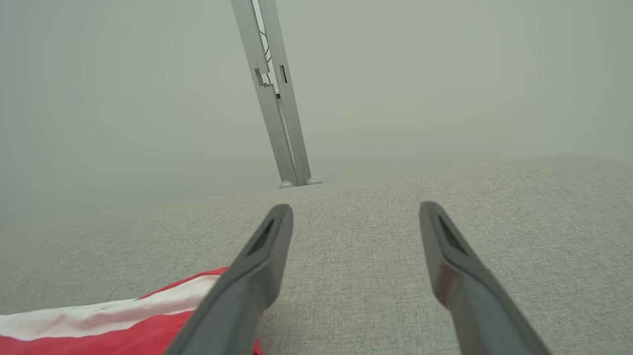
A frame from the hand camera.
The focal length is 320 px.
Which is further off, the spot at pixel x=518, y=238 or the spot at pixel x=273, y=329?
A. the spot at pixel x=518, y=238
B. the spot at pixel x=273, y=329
A.
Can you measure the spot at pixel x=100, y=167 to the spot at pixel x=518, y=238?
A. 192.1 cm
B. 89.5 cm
B.
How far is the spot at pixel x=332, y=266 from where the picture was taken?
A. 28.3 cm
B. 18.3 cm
A.
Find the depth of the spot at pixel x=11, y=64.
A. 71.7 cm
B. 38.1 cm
A.
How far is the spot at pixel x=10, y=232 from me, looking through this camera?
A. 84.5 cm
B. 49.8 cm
B.
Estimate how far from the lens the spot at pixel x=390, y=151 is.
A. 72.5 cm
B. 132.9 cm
A.
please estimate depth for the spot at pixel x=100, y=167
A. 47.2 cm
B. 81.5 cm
B.
